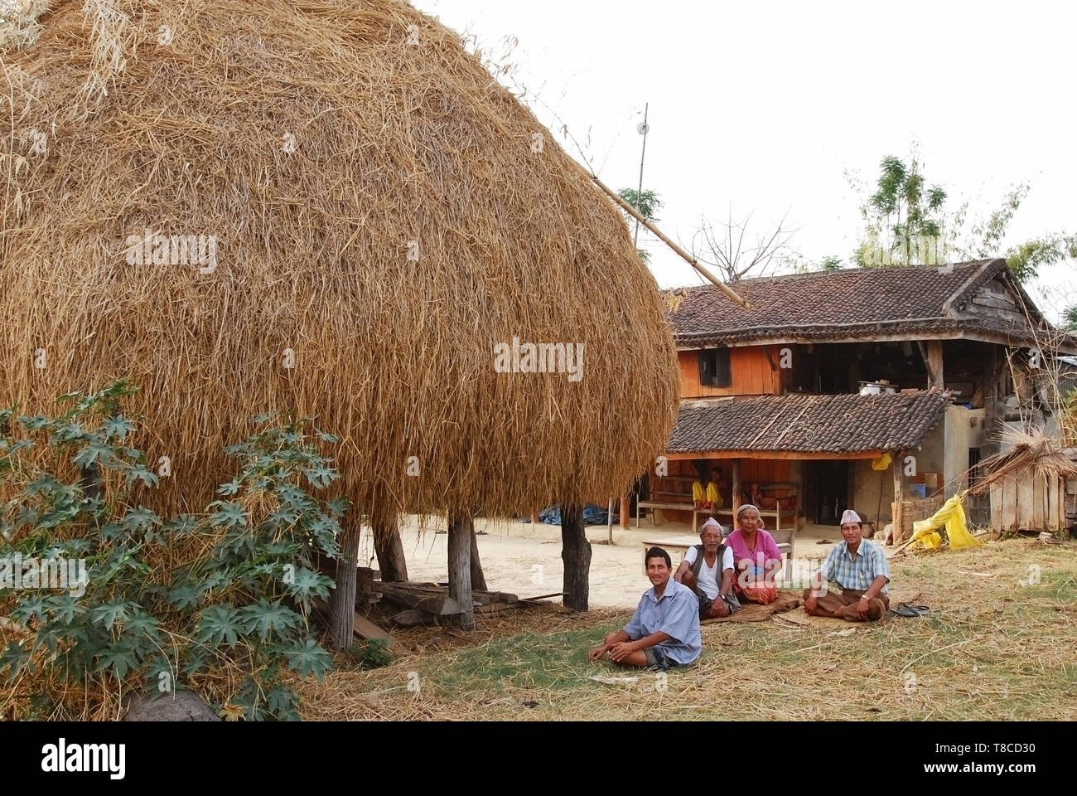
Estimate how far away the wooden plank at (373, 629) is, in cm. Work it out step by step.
Opposite edges: (353, 619), (391, 643)
True size ≈ 37.4 cm
Apparent size = sqrt((391 - 353)^2 + (643 - 619)^2) = 45 px
Focal length ≈ 1000 px
Depth = focal length * true size / apparent size = 1000 * 37.4 / 45 = 831.1 cm
